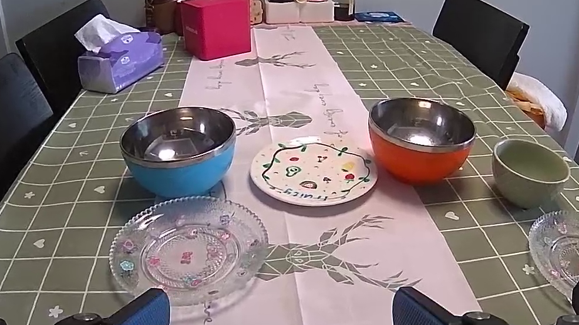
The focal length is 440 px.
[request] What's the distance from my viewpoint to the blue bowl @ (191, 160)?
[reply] 42.6 cm
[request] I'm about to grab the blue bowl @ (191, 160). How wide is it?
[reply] 11.6 cm
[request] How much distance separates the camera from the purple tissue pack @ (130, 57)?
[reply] 76.9 cm
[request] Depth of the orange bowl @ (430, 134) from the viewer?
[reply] 52.2 cm
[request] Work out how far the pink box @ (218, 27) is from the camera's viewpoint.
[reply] 86.7 cm
